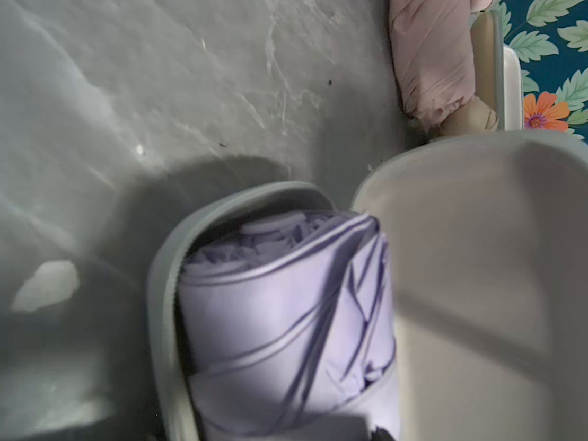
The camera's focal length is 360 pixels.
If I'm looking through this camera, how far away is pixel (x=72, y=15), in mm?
82mm or so.

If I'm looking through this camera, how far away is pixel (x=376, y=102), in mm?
227mm or so.

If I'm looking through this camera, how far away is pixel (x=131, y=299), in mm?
88mm or so.

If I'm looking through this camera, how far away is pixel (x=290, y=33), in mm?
155mm or so.

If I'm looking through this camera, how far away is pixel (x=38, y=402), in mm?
69mm or so.

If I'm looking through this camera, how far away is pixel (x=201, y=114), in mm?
111mm or so.

